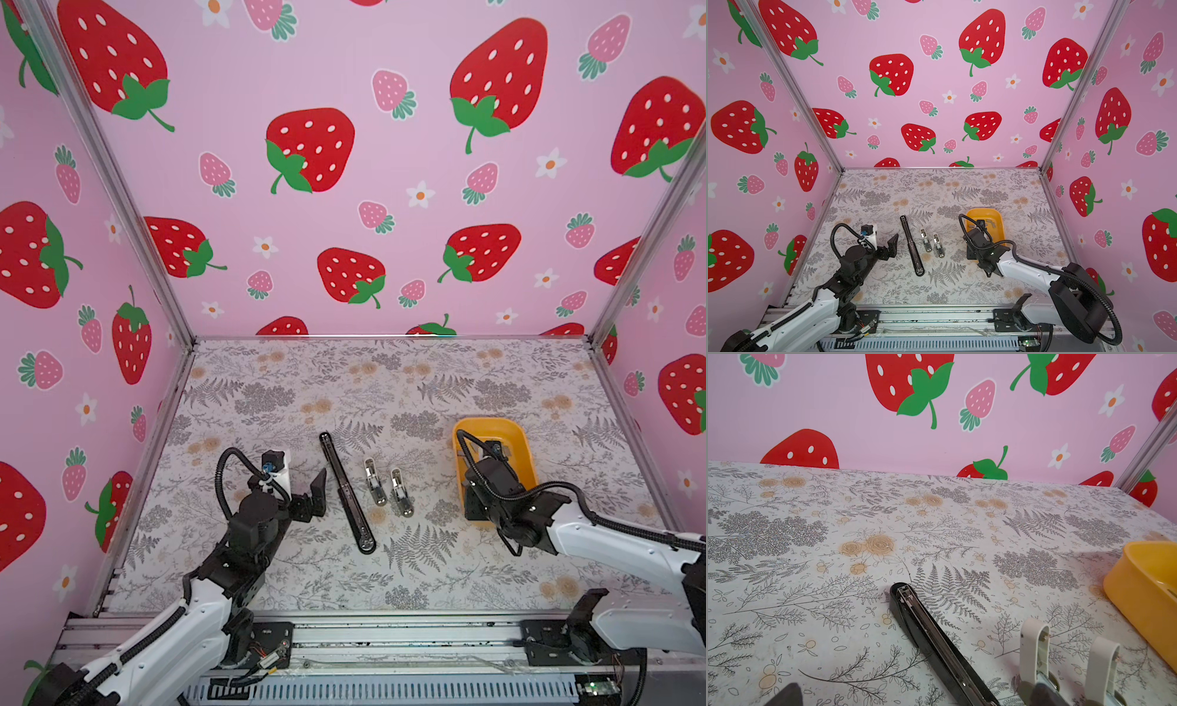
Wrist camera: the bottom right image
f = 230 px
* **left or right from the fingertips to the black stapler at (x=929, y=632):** Right.
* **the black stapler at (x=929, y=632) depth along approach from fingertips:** 11cm.
